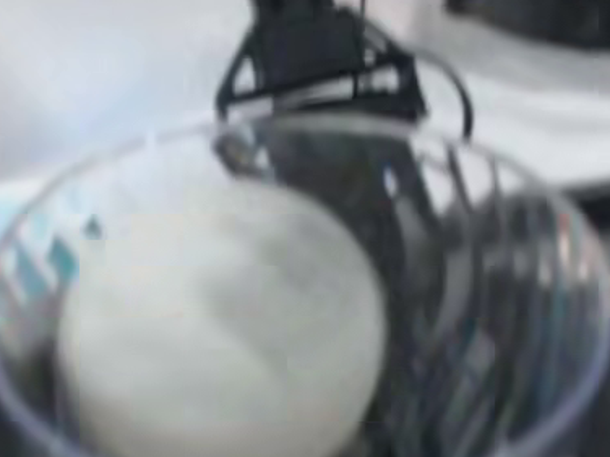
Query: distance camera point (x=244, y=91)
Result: It's roughly 0.515 m from the lens.
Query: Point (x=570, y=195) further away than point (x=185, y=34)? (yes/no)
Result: No.
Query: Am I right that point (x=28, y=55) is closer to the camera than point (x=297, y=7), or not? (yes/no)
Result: No.
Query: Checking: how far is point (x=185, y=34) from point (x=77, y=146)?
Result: That's roughly 0.136 m.
